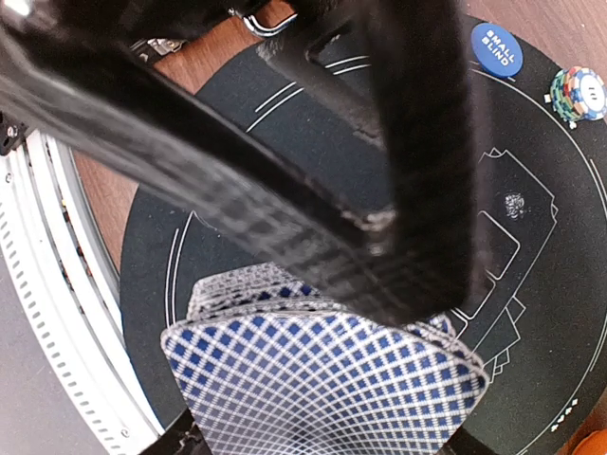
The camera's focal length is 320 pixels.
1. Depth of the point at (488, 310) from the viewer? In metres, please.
0.210 metres
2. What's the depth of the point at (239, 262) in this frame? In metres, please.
0.217 metres
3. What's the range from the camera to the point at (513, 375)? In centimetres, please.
21.1 centimetres
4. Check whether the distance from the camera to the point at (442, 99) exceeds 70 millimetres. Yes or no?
no
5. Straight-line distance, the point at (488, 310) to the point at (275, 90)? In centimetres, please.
22.3 centimetres
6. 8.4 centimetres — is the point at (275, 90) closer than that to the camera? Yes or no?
no
